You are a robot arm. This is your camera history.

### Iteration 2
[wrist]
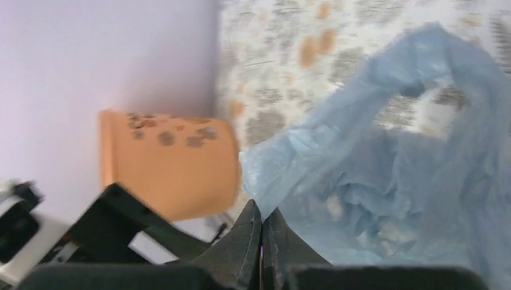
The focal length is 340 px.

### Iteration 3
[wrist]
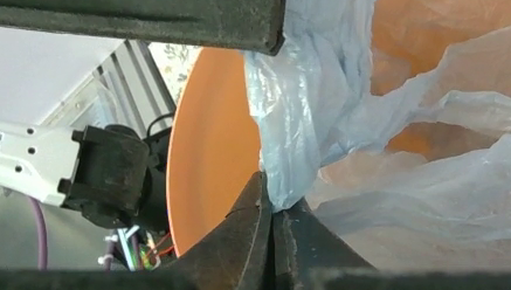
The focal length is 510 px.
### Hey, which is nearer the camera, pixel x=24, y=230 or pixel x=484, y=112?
Pixel x=484, y=112

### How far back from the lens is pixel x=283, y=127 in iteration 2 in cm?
49.5 cm

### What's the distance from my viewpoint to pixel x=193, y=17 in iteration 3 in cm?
9.4 cm

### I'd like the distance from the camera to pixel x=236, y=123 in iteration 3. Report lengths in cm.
28.1 cm

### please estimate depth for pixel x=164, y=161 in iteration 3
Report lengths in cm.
59.4 cm

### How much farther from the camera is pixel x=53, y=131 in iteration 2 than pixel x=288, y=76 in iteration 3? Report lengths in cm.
59.3 cm

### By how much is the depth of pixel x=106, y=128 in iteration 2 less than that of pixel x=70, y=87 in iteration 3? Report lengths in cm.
20.9 cm

